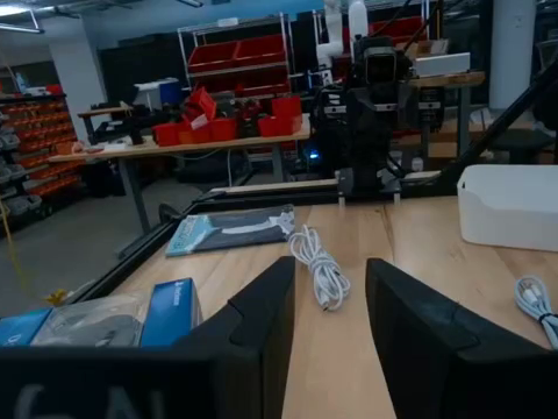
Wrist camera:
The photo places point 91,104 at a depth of 5.17 metres.
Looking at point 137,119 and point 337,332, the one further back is point 137,119.
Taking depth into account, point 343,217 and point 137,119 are 2.54 metres apart.
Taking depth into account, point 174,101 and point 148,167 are 0.85 metres apart.
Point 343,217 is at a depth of 0.68 metres.
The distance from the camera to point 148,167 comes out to 4.57 metres.
